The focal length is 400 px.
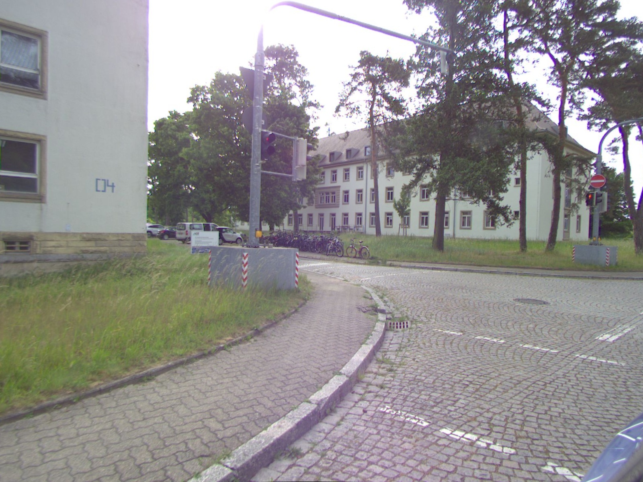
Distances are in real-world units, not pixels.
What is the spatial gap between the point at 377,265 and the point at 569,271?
7.65m

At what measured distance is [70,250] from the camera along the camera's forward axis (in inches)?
555

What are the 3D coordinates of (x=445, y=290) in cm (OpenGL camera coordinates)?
(332, -127, -1076)

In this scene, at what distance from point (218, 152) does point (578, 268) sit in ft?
71.1

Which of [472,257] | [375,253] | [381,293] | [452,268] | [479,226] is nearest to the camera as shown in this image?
[381,293]

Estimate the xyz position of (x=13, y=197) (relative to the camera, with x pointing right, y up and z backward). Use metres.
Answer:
(-10.22, 1.38, -12.96)

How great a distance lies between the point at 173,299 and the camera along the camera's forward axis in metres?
5.65

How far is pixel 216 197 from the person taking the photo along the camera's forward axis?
27.8 meters

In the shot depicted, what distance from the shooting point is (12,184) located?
15.3 meters

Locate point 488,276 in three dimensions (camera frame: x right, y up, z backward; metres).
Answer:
(5.71, -1.18, -13.86)

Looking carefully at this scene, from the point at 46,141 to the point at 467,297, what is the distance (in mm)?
14312

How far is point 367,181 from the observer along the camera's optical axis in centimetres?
6031

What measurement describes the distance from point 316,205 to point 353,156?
10876 millimetres

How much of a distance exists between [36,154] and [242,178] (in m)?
15.3

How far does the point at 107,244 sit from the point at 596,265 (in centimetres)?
2042

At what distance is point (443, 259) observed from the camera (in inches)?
755

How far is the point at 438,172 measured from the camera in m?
19.0

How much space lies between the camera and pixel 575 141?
1833 inches

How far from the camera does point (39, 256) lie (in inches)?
531

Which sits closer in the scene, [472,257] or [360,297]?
[360,297]

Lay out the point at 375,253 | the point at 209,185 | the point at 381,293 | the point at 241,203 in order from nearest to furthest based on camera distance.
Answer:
the point at 381,293, the point at 375,253, the point at 241,203, the point at 209,185

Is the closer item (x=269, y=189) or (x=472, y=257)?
(x=472, y=257)

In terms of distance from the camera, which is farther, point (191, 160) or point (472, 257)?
point (191, 160)
